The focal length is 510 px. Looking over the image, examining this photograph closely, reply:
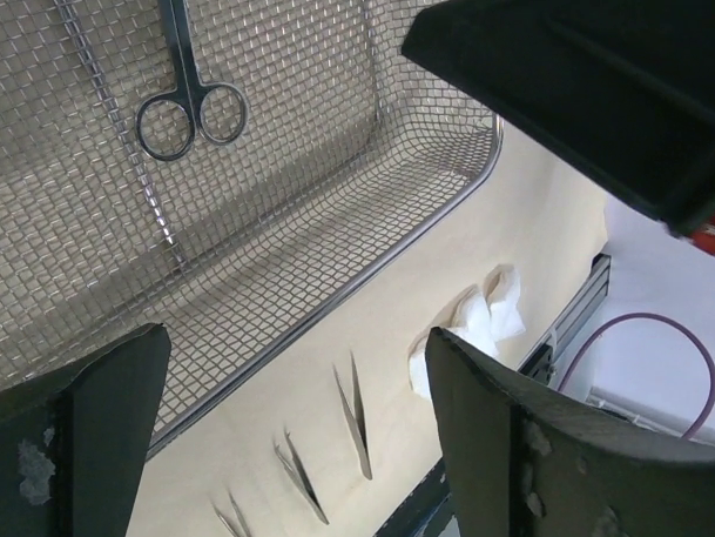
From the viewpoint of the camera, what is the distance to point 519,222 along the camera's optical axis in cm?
50.0

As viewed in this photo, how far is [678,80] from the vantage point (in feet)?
0.395

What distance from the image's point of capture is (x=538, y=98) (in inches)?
5.31

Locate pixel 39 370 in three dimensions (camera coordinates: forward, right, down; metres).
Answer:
(0.203, -0.135, 0.043)

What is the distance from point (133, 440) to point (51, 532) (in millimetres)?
37

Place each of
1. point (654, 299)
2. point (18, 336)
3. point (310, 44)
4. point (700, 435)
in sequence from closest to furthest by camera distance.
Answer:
point (18, 336)
point (310, 44)
point (654, 299)
point (700, 435)

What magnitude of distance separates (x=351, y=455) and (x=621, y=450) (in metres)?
0.361

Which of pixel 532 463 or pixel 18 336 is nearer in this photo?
pixel 532 463

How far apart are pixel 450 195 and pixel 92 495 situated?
24.0cm

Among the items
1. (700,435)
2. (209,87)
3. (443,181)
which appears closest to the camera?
(209,87)

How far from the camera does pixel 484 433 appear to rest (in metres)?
0.099

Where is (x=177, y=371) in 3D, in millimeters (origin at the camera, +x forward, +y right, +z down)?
(205, -75, 43)

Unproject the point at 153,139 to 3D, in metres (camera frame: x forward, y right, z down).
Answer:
(0.214, -0.089, -0.056)

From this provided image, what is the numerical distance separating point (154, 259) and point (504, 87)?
16.8 cm

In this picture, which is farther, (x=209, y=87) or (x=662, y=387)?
(x=662, y=387)

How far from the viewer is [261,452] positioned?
32.0 centimetres

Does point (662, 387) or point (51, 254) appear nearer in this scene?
point (51, 254)

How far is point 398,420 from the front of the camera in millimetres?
439

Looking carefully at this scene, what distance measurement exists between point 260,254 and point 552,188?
37.0 centimetres

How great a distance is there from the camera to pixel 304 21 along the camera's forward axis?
25.6cm

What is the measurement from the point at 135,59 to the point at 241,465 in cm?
23.6

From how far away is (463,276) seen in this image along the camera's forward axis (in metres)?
0.450

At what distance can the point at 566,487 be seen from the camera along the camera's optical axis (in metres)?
0.068
